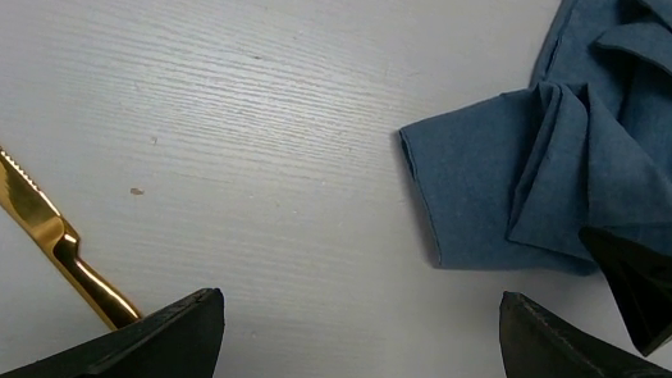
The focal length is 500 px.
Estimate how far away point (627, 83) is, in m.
0.379
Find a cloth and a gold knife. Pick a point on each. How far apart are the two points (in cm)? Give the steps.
Cloth: at (579, 177), depth ≈ 32.1 cm
Gold knife: at (35, 222), depth ≈ 25.7 cm
Offset in the image plane ≈ 30.8 cm
Depth offset = 32.1 - 25.7 = 6.4 cm
Distance = √(offset in the image plane² + depth offset²) = √(30.8² + 6.4²) = 31.5 cm
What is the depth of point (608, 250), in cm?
27.7
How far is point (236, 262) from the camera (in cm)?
29.5
